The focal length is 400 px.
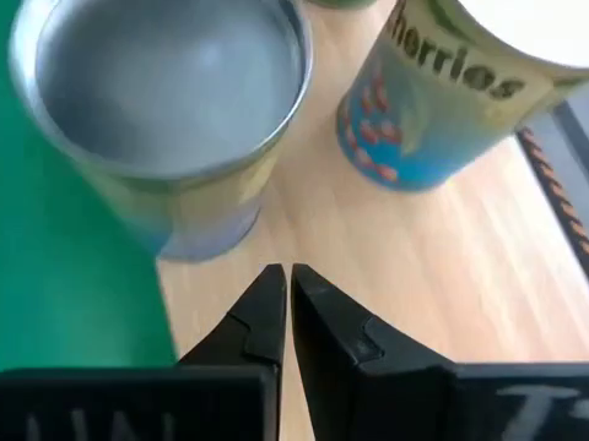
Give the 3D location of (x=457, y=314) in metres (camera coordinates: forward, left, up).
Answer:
(0.189, -0.073, -0.043)

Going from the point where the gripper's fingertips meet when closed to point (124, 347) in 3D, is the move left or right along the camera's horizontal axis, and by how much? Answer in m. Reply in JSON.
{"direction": "left", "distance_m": 0.086}

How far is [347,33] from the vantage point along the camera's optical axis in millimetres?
226

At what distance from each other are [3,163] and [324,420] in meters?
0.22

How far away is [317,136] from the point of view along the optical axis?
0.666ft

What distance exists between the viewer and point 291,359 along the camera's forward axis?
0.17m

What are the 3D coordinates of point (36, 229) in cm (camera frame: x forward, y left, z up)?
(20.2, 13.8, -0.5)

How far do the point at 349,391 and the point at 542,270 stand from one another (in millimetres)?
176

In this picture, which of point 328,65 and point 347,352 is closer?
point 347,352

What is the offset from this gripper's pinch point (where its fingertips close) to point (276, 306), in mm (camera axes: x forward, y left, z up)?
(-30, 4, 2)

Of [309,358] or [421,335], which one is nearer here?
[309,358]

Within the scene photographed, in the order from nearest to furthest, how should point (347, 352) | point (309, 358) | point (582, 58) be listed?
point (347, 352) < point (309, 358) < point (582, 58)

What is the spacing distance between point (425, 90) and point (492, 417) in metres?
0.12

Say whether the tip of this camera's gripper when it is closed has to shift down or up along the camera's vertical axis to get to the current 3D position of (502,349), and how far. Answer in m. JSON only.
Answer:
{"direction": "down", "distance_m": 0.039}

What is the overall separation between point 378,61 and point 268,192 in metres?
0.07

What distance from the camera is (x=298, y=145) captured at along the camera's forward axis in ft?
0.66

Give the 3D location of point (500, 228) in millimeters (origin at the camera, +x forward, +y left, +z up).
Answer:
(205, -99, -4)

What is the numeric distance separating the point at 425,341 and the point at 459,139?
8.9 centimetres

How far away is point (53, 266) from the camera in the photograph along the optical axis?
19.9 cm

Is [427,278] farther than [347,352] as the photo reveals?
Yes

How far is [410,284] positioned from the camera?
7.44 inches

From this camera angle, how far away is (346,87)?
215 millimetres

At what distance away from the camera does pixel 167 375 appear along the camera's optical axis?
35 millimetres

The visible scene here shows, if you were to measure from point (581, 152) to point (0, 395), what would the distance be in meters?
1.62

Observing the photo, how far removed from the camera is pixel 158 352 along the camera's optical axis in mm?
199

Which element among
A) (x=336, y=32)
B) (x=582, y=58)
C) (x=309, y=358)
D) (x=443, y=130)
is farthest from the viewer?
(x=336, y=32)

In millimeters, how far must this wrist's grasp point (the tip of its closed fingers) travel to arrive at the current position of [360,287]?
81
